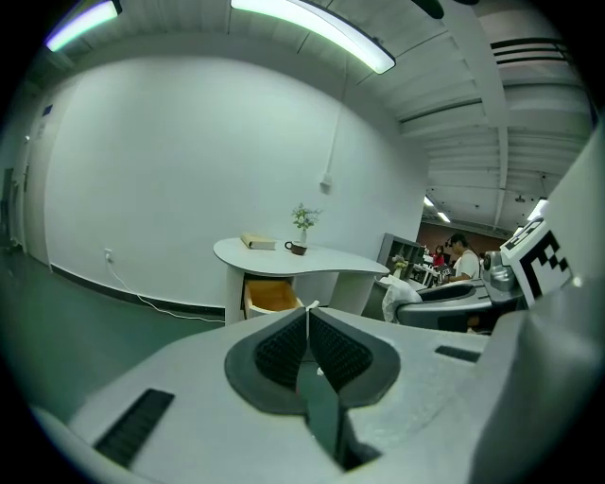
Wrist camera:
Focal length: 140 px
1. Depth ordering question: point (411, 311) in front of point (321, 292) relative to the camera? (yes/no)
Yes.
2. Point (321, 292) to point (200, 278), how far? Roughly is fine. Spell it out.
One hundred twelve centimetres.
3. Let me check the distance from point (402, 315) to point (353, 129). Roughly is fine. Spell it out.
One hundred sixty-eight centimetres.
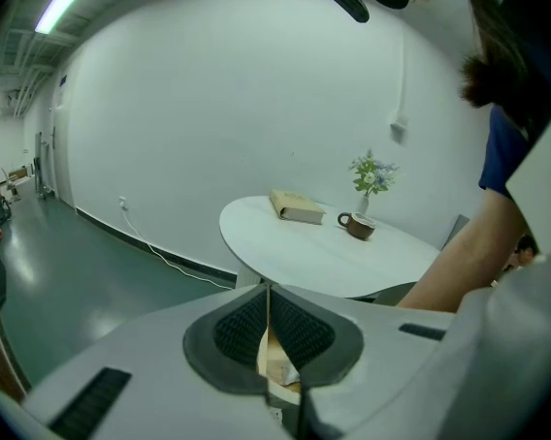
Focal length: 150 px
4. Depth ordering question: point (250, 213) in front of point (316, 244) relative to the camera? (yes/no)
No.
5. Point (256, 214) to point (226, 134), how far? Roughly is fine. Spell it out.
Fifty-one centimetres.
6. Let me check the distance from point (137, 191) to point (250, 213). Roughly is fine. Spell it out.
Ninety-nine centimetres.
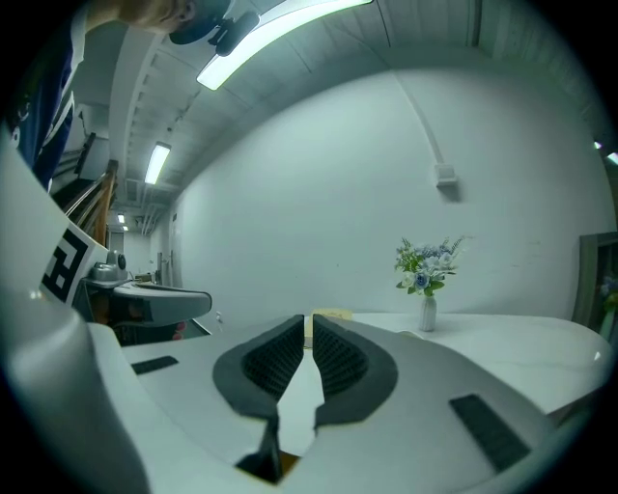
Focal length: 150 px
7. Depth ordering question: point (420, 170) in front of point (215, 192) relative to the camera? (yes/no)
Yes.
8. Point (310, 205) to point (222, 229), how far? Roughly is fine. Spell it out.
Ninety-two centimetres.
9. Let me check the distance from point (413, 302) to point (215, 192). Roughly is fine. Spell it out.
One hundred eighty-five centimetres.
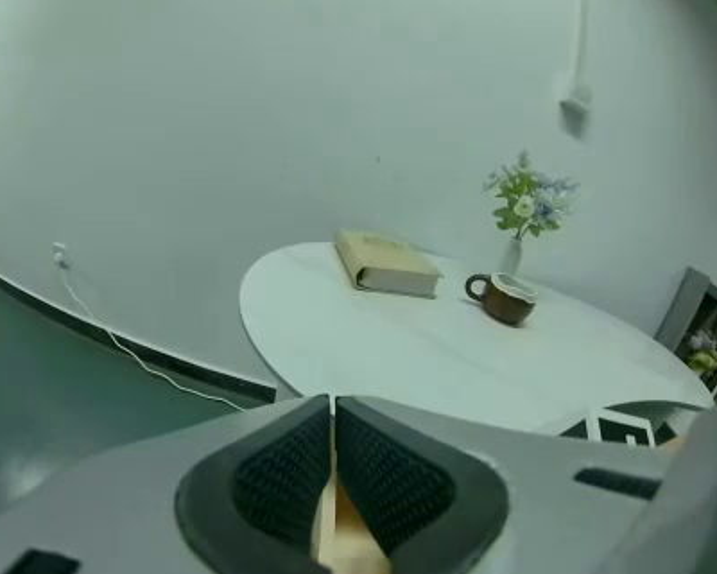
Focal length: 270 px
10. Depth ordering question: point (228, 375) in front of point (388, 266) relative to the camera? (yes/no)
No.
11. Point (504, 304) to point (388, 266), how far? Roughly is fine. Spell it out.
Twenty-three centimetres.
12. Let me check the distance from point (115, 162) to point (228, 375). Roughly is fine. Spell it out.
Eighty-nine centimetres.
